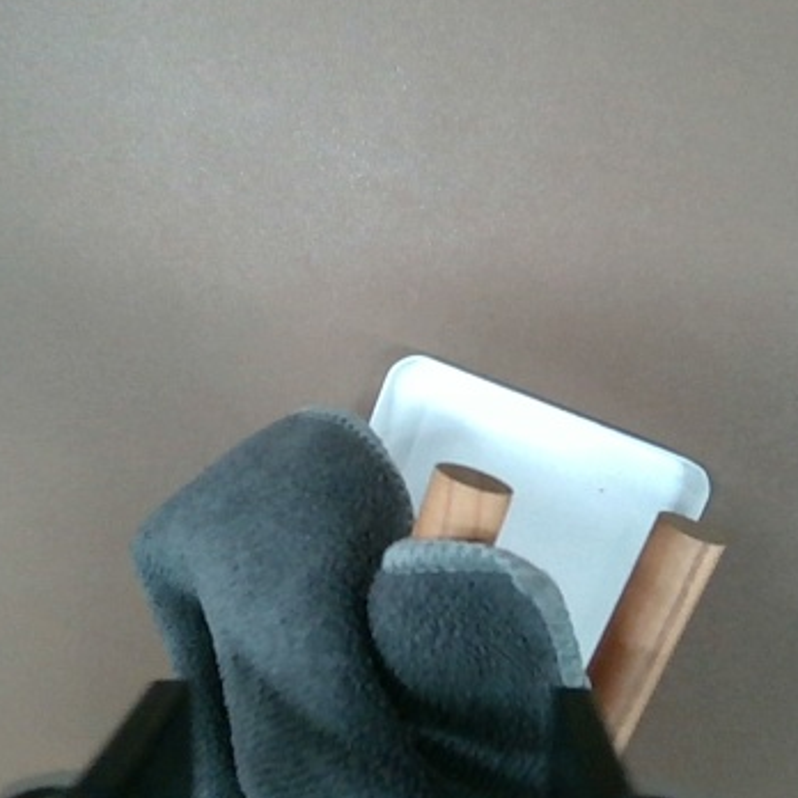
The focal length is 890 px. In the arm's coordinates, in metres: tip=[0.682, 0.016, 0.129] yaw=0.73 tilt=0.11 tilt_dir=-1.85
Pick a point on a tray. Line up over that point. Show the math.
Tray: pixel (569, 480)
Going straight down, the gripper lands at: (371, 756)
Offset right in the image ≈ 0.044 m
Offset up in the image ≈ 0.025 m
Image right, in the arm's axes = (cos(yaw), sin(yaw)) = (cos(0.73), sin(0.73)) = (0.745, 0.667)
Image up, in the arm's axes = (-sin(yaw), cos(yaw)) = (-0.667, 0.745)
Move = offset right × image right + offset up × image up = 0.044 × (0.745, 0.667) + 0.025 × (-0.667, 0.745) = (0.016, 0.048) m
Target = tip + move = (0.682, 0.016) + (0.016, 0.048) = (0.698, 0.064) m
Distance to move = √(0.016² + 0.048²) = 0.051 m
Lined up to begin with (within 0.02 m)? 0.051 ≥ 0.02, so no
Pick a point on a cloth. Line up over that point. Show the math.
Cloth: pixel (351, 643)
Going straight down, the gripper lands at: (371, 756)
Offset right in the image ≈ -0.004 m
Offset up in the image ≈ 0.021 m
Image right, in the arm's axes = (cos(yaw), sin(yaw)) = (cos(0.73), sin(0.73)) = (0.745, 0.667)
Image up, in the arm's axes = (-sin(yaw), cos(yaw)) = (-0.667, 0.745)
Move = offset right × image right + offset up × image up = -0.004 × (0.745, 0.667) + 0.021 × (-0.667, 0.745) = (-0.017, 0.013) m
Target = tip + move = (0.682, 0.016) + (-0.017, 0.013) = (0.665, 0.029) m
Distance to move = √((-0.017)² + 0.013²) = 0.021 m
Lined up to begin with (within 0.02 m)? 0.021 ≥ 0.02, so no
